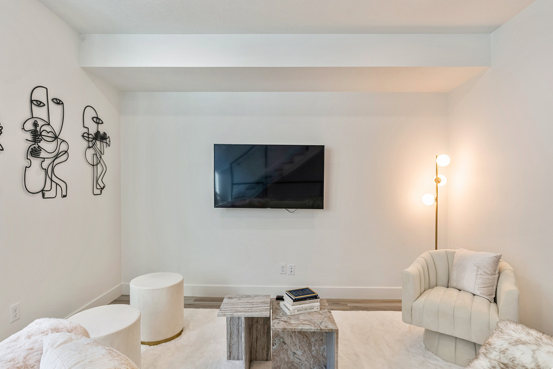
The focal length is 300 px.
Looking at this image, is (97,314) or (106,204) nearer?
(97,314)

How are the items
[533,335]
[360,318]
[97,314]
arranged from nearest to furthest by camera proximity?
[533,335], [97,314], [360,318]

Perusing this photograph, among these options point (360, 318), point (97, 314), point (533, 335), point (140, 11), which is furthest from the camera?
point (360, 318)

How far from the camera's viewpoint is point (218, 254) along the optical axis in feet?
11.2

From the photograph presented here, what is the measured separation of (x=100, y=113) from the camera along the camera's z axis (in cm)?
302

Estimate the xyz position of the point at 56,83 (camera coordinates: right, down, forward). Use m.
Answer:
(-1.78, -0.82, 2.40)

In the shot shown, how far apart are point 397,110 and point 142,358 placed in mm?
3396

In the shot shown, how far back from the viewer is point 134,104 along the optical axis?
3.39m

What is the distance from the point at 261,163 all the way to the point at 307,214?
2.56ft

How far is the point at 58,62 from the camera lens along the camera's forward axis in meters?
2.42

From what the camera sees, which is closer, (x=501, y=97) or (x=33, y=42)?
(x=33, y=42)

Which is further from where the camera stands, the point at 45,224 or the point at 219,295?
the point at 219,295

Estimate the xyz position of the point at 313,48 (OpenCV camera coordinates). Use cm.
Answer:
(33, -122, 272)

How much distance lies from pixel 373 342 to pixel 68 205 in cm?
280

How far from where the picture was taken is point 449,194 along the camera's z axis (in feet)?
11.0

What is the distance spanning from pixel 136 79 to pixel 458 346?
3.58m

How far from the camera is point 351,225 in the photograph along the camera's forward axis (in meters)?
3.42

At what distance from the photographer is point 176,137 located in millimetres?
3406

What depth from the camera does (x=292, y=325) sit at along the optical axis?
1813mm

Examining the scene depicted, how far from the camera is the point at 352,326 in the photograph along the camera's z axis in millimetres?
2718

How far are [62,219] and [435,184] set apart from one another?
12.1ft

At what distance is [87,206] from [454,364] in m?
3.29

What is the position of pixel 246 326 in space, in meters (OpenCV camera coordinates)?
(-0.20, 0.92, 1.93)
